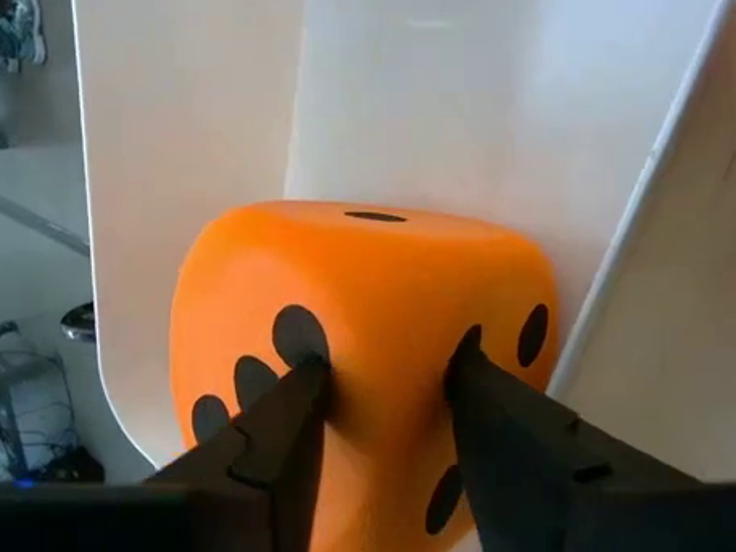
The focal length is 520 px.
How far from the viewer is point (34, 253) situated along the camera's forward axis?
2400 mm

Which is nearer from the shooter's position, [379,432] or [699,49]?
[379,432]

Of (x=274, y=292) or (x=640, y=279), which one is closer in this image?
(x=274, y=292)

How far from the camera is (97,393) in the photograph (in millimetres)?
2441

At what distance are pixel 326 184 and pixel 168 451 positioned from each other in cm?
11.4

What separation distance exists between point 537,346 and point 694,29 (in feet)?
0.263

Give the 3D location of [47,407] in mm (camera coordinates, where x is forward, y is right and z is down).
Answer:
(2716, -1745, 719)

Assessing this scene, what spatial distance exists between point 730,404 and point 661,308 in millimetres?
31

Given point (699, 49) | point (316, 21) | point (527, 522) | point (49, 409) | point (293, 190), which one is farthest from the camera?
point (49, 409)

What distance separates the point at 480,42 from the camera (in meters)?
0.150

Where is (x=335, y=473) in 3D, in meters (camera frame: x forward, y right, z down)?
(0.095, -0.006, 0.036)

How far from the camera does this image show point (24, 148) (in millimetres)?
2152

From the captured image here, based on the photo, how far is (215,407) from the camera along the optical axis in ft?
0.419

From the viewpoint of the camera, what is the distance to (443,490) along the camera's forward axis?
104 mm

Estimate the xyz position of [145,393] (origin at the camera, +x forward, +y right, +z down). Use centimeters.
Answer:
(19.0, -8.3, 4.4)

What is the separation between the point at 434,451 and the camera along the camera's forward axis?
98 mm

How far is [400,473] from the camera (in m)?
0.093

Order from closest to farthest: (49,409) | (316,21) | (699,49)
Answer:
(699,49) < (316,21) < (49,409)

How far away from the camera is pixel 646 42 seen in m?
0.127

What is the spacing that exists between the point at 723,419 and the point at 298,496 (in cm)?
12.8

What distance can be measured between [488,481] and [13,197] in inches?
112.94

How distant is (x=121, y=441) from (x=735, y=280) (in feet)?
9.049

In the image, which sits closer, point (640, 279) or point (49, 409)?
point (640, 279)
